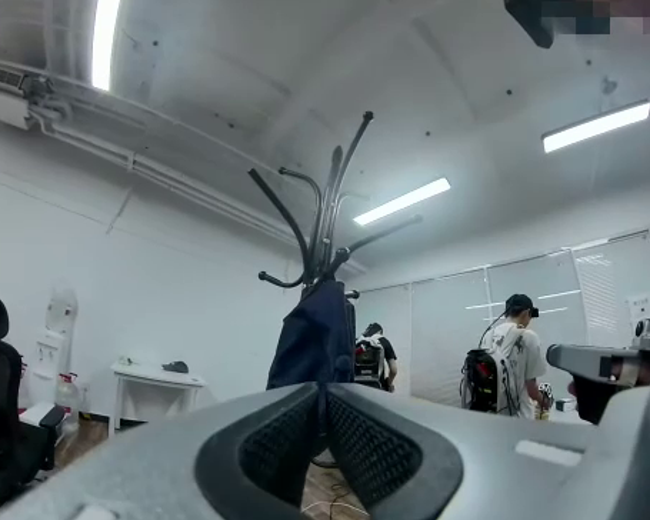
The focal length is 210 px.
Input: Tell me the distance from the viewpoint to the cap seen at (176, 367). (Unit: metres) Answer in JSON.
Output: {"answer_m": 1.917}
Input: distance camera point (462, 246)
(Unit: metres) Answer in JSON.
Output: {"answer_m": 2.922}
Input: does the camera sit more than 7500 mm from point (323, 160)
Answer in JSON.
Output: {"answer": false}
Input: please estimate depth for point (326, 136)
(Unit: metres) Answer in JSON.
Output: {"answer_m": 2.776}
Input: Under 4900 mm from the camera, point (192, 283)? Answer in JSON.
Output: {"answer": true}
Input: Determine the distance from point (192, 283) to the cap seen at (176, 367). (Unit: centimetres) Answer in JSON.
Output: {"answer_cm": 103.1}
